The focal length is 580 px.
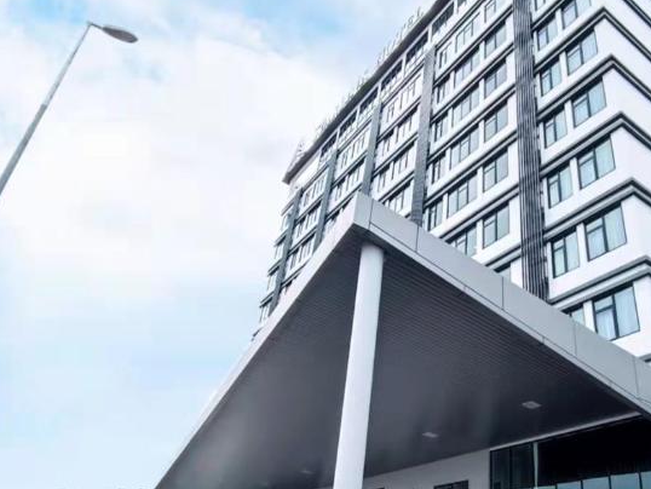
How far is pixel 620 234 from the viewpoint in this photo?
17597mm

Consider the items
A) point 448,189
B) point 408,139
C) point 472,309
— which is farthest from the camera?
point 408,139

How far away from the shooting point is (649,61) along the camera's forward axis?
2245cm

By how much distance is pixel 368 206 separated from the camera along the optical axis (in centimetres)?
1151

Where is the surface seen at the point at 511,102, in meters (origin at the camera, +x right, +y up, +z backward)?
(8.51, 6.44, -26.10)

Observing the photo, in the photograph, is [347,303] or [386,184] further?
[386,184]

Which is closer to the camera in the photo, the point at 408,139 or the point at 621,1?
the point at 621,1

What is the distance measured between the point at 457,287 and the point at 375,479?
1585 centimetres

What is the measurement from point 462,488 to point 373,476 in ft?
19.6

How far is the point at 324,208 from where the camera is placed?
45.1 metres

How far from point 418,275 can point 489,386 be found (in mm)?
5015

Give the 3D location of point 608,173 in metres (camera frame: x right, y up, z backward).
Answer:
(9.66, 2.45, -18.89)

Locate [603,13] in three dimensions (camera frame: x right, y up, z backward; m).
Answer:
(10.93, 9.04, -22.25)

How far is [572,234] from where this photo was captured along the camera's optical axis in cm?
1975

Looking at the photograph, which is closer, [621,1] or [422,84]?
[621,1]

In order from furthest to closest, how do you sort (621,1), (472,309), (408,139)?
(408,139)
(621,1)
(472,309)

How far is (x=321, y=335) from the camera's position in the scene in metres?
14.4

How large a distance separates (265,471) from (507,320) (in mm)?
18485

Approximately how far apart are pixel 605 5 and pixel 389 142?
57.7ft

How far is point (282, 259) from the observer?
5049cm

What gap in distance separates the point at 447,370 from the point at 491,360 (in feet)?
4.65

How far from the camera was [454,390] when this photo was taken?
15358 mm

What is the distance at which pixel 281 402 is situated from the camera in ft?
59.7
